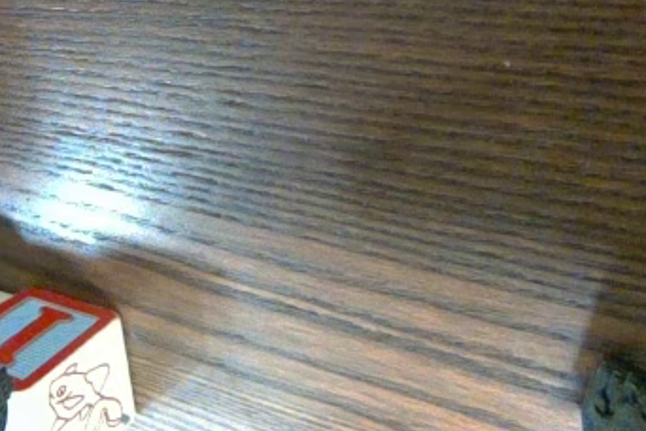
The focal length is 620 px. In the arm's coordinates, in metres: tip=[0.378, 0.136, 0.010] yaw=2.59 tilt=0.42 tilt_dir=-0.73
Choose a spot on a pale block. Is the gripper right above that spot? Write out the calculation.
Pale block: pixel (55, 335)
Where the gripper would land: (345, 307)
Gap right in the image ~ -0.062 m
Gap up in the image ~ -0.017 m
Image right, in the arm's axes = (cos(yaw), sin(yaw)) = (cos(2.59), sin(2.59)) = (-0.852, 0.524)
Image up, in the arm's axes = (-sin(yaw), cos(yaw)) = (-0.524, -0.852)
Move = gap right * image right + gap up * image up = -0.062 * (-0.852, 0.524) + (-0.017) * (-0.524, -0.852) = (0.062, -0.018) m
New position = tip + move = (0.378, 0.136) + (0.062, -0.018) = (0.440, 0.118) m
Distance to move = sqrt(0.062**2 + (-0.018)**2) = 0.065 m
Lined up (within 0.02 m)? 0.065 >= 0.02, so no
